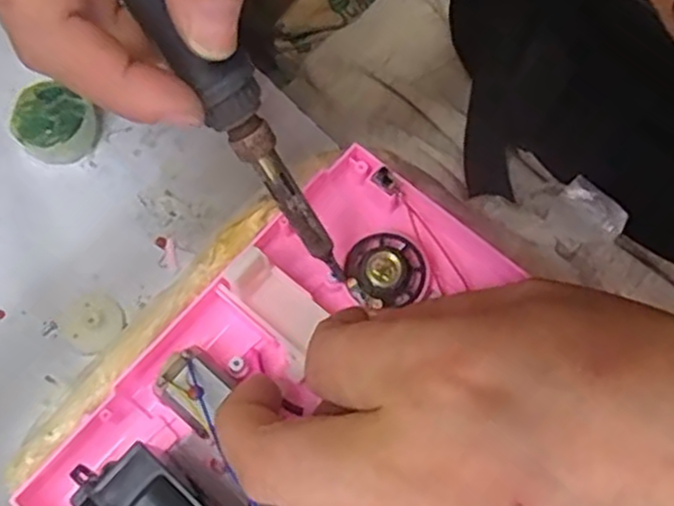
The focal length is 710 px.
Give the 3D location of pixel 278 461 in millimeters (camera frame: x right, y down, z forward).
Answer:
(-15, 52, 177)

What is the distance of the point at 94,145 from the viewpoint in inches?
11.96

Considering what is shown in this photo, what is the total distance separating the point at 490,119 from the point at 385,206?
11.9cm

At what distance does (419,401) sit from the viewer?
16.6 centimetres

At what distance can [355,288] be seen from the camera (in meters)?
0.246

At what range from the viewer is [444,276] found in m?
0.252

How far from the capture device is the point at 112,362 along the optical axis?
23.3 cm

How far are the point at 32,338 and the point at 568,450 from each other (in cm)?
20.6

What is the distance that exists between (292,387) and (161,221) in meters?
0.099

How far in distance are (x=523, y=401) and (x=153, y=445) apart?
0.127 meters

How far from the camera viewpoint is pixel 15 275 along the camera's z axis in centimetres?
28.5

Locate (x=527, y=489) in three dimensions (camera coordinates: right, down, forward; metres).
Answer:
(0.043, 0.053, 0.162)

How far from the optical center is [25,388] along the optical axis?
10.63 inches

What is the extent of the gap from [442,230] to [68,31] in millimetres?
141

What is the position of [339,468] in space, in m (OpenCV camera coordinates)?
(0.000, 0.052, 0.171)

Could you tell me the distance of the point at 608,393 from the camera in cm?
16.2

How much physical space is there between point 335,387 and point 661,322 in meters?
0.084

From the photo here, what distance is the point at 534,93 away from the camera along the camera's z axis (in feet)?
1.099
